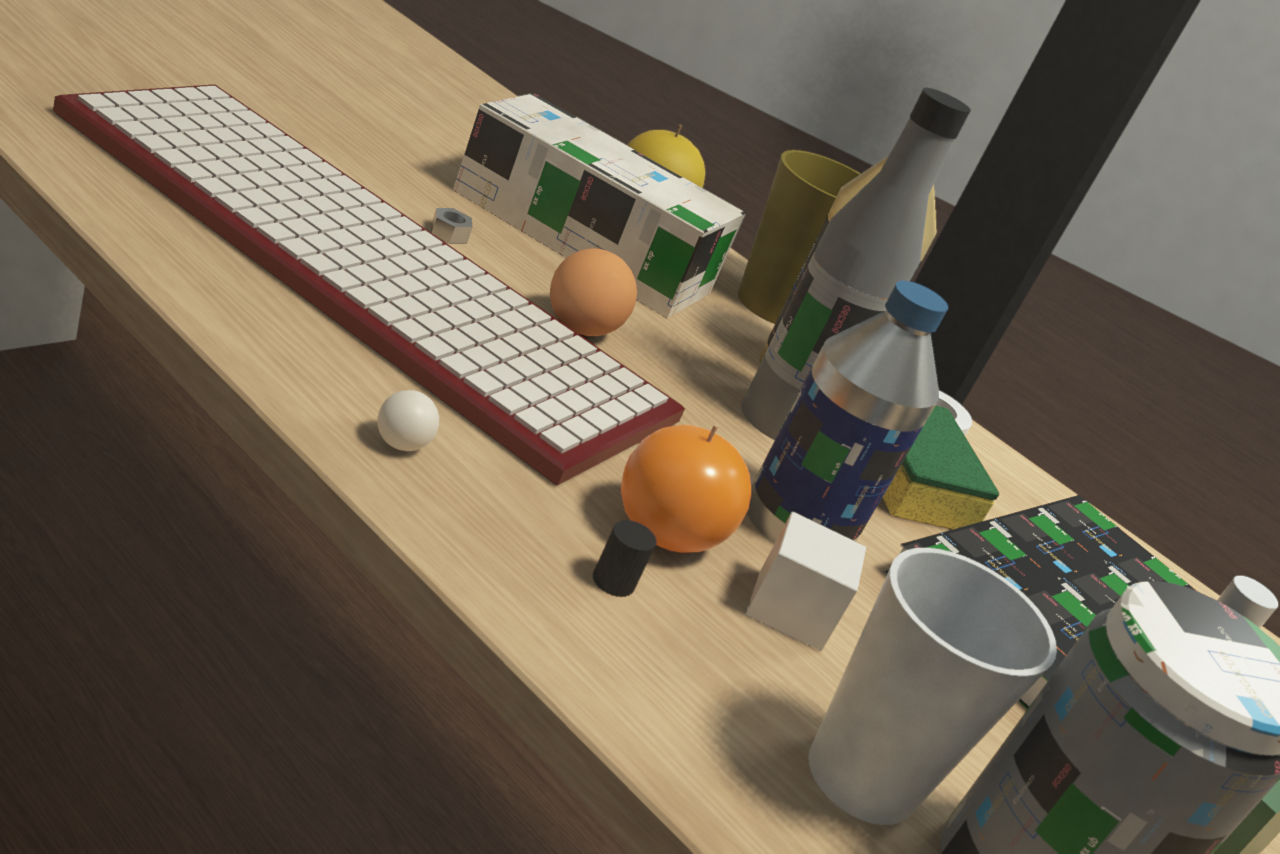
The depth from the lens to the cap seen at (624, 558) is 62.6 centimetres.
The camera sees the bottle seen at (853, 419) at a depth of 68.3 centimetres.
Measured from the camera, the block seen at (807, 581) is 64.6 centimetres away.
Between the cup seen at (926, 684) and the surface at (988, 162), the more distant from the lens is the surface at (988, 162).
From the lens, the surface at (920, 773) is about 55.0 centimetres away.
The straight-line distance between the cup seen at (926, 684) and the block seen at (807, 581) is 13.0 centimetres.
